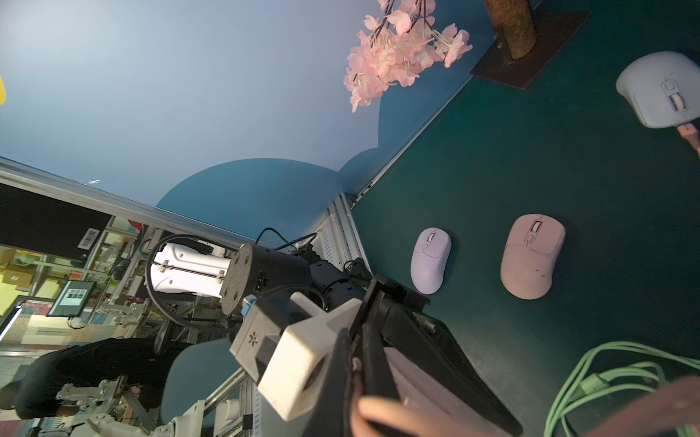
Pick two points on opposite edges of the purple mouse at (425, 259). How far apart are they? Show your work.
Physical size ≈ 5.8 cm
Opposite edges: (412, 256), (446, 264)
Size in the image = √((446 − 412)² + (264 − 256)²) = 35 px
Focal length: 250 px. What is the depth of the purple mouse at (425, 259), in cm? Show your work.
Depth = focal length × physical size ÷ size in the image = 250 × 5.8 ÷ 35 = 41.4 cm
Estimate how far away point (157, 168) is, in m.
0.55
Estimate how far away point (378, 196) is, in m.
0.63
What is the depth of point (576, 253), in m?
0.32
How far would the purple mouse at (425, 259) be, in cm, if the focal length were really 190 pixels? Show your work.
Depth = focal length × physical size ÷ size in the image = 190 × 5.8 ÷ 35 = 31.5 cm
